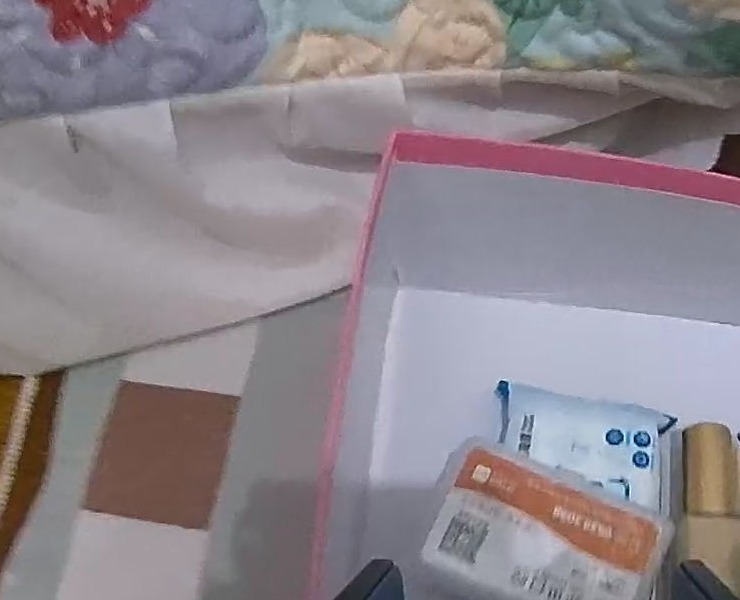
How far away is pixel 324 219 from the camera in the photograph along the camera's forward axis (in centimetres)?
35.8

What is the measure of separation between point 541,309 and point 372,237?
5.19 inches

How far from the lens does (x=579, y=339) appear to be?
360 millimetres

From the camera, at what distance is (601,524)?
0.844 ft

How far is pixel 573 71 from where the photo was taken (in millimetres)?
320

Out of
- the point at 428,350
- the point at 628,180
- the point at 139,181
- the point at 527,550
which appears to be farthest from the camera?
the point at 428,350

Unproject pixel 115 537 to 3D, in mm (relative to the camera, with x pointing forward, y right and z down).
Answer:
(313, -119, 102)

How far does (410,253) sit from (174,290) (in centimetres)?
11.4

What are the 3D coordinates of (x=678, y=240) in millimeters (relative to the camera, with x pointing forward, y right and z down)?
(315, 136, -29)

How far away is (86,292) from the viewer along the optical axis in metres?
0.340

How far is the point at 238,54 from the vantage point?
0.300m

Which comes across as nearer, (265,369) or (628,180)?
(628,180)

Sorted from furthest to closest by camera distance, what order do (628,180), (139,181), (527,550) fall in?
(139,181) → (628,180) → (527,550)

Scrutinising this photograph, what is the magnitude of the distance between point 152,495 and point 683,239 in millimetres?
267

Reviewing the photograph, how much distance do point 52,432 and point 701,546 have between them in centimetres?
30.6

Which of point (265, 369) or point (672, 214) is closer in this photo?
point (672, 214)

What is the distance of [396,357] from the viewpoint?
358 mm

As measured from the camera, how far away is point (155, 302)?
0.353m

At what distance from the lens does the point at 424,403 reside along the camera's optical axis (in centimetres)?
34.4

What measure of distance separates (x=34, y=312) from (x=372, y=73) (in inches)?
7.54

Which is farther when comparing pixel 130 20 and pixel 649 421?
pixel 649 421

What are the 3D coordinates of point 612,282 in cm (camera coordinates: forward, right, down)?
(35.0, 11.7, -1.0)

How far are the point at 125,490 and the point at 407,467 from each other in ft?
0.434
